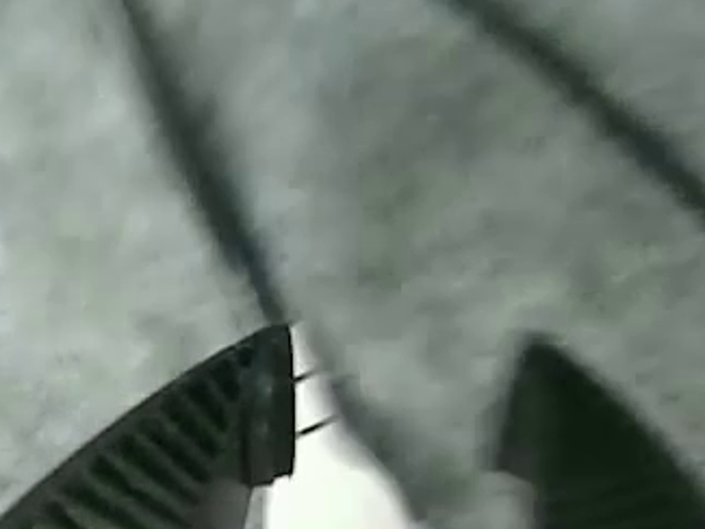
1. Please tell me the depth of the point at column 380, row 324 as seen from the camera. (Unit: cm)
13.8 centimetres
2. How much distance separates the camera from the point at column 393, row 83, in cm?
12.6 centimetres
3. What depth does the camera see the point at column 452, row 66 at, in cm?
12.5 centimetres
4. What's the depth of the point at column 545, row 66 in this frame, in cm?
12.5 centimetres
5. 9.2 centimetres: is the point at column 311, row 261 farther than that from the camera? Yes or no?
yes
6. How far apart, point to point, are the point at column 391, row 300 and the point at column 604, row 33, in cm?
4.6 centimetres
